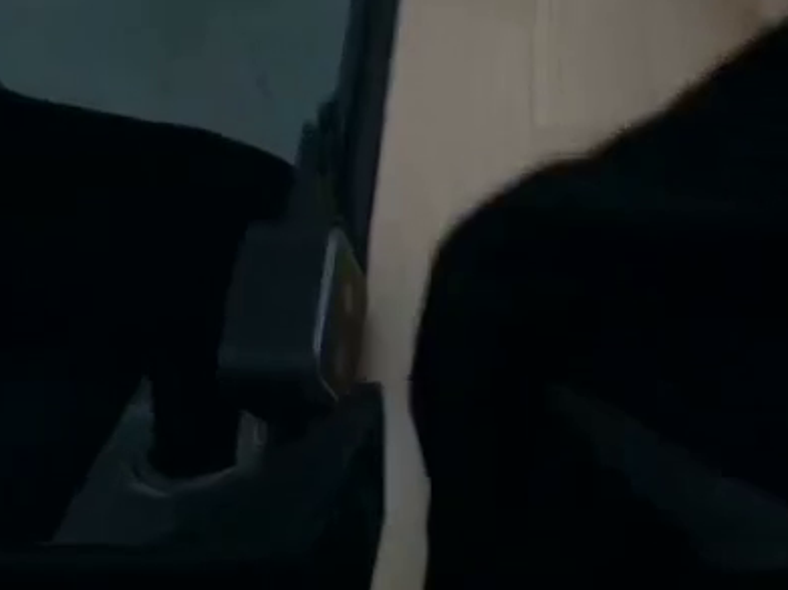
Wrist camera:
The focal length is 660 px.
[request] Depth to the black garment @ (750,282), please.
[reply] 8.2 inches
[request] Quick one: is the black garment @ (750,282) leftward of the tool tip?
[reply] no
